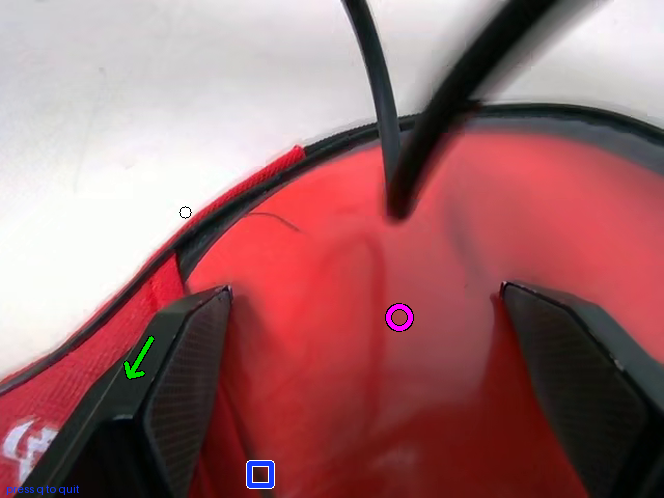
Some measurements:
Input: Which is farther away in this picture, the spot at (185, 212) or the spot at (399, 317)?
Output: the spot at (185, 212)
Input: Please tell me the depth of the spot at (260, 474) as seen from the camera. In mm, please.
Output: around 83 millimeters
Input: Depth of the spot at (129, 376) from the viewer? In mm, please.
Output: around 64 millimeters
